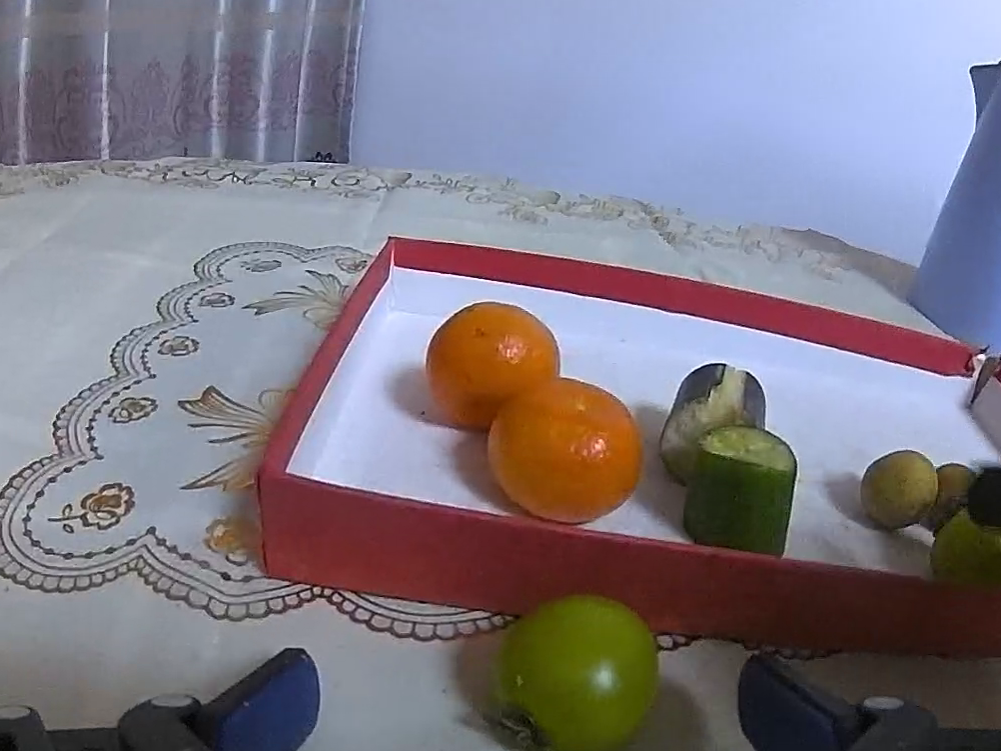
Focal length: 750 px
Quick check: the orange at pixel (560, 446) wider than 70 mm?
no
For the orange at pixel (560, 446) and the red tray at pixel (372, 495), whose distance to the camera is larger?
the orange
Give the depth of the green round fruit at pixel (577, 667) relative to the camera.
14.4 cm
